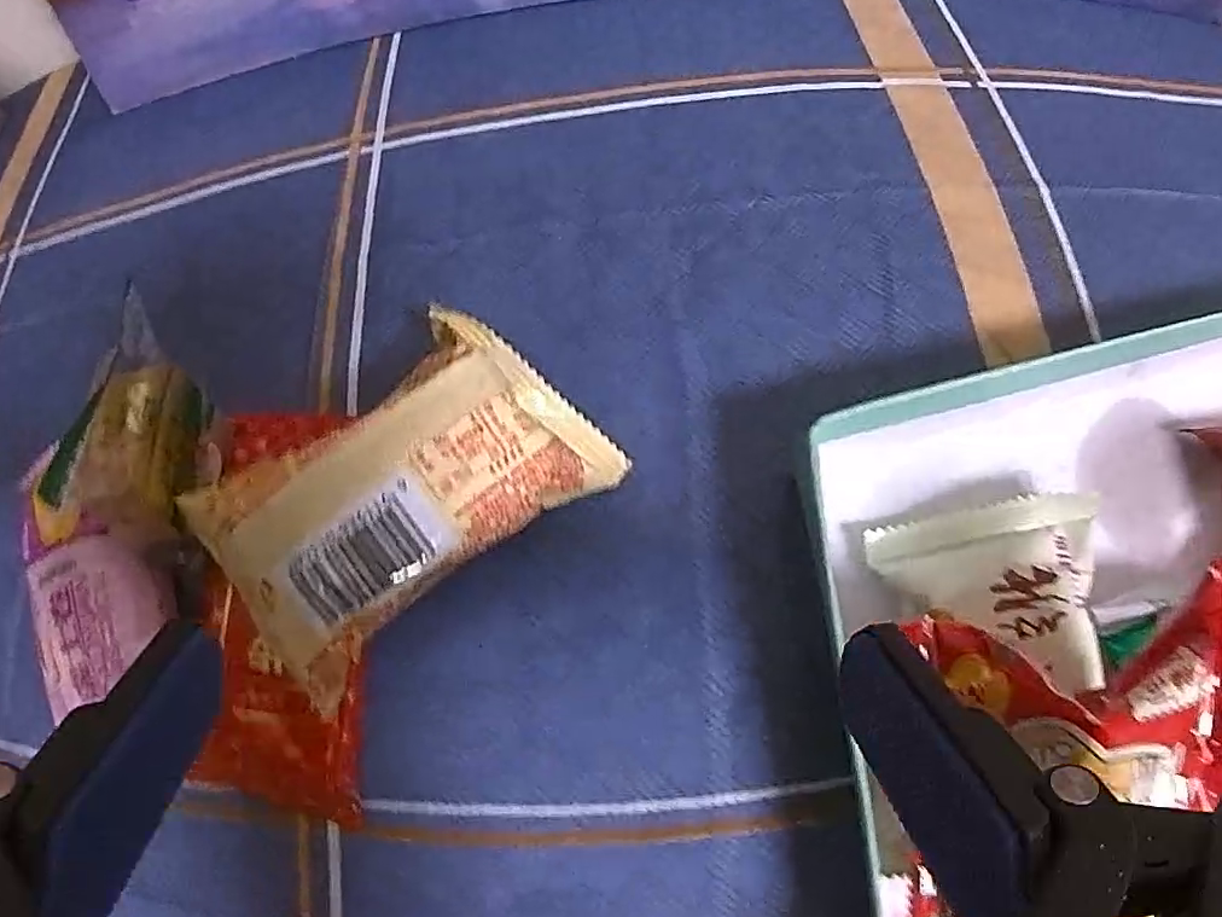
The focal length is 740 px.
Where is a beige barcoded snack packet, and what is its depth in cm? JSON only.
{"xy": [333, 534], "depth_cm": 16.2}
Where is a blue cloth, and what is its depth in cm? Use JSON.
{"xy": [603, 899], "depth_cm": 15.6}
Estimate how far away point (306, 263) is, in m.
0.253
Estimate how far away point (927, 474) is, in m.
0.178
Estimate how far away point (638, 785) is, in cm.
16.6
